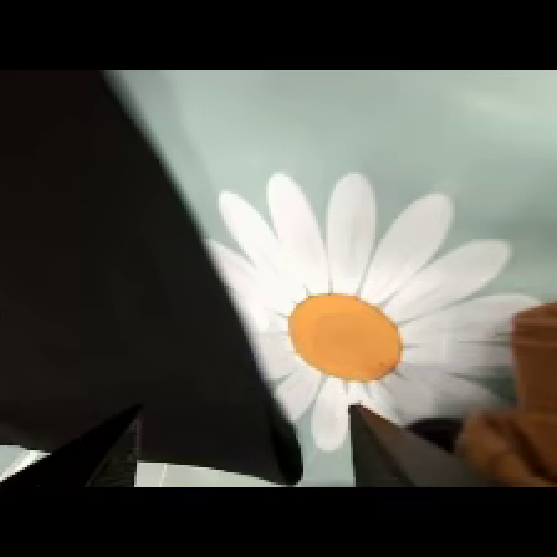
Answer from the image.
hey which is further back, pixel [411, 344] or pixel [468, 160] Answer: pixel [411, 344]
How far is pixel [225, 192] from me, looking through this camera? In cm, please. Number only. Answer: 18.3
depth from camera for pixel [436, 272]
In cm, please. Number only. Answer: 17.1
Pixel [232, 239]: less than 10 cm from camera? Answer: No
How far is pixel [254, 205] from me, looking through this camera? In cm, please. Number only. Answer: 18.2
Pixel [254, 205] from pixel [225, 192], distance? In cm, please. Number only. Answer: 1.1
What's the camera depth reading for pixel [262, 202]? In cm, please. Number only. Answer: 18.0
